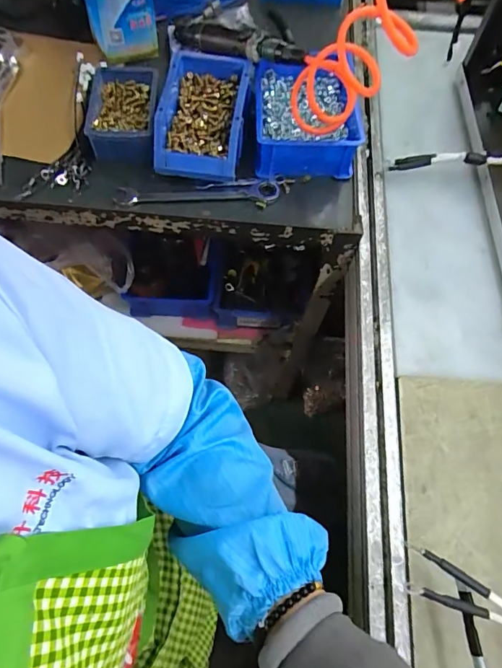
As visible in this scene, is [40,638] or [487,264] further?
[487,264]

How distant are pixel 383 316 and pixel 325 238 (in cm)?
13.9

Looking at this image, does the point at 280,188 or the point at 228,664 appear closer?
the point at 280,188

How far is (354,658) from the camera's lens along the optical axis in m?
0.24

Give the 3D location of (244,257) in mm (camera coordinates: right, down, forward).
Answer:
(-16, -180, 1042)

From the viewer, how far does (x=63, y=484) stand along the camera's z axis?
206 mm

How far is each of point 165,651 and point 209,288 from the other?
0.77m

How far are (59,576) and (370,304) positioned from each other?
18.96 inches

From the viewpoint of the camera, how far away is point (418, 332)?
0.56 metres

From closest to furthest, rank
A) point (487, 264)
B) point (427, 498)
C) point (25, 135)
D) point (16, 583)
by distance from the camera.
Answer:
point (16, 583)
point (427, 498)
point (487, 264)
point (25, 135)

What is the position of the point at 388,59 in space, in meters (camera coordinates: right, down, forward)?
(0.239, -0.478, 0.802)

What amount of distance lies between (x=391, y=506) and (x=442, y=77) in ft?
2.31

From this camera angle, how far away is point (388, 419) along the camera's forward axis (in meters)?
0.50

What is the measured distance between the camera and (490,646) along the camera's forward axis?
0.40 meters

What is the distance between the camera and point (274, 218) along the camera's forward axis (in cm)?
62.4

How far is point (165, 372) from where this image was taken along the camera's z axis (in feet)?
1.03

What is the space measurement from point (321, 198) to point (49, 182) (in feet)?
1.28

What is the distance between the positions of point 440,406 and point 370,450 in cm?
10.3

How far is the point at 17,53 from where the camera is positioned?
2.455 ft

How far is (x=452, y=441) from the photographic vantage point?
494 millimetres

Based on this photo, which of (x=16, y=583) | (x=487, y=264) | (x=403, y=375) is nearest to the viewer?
(x=16, y=583)

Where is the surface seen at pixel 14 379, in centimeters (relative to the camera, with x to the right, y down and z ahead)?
(-10.2, 2.0, 18.0)

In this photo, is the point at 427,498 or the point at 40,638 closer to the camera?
the point at 40,638
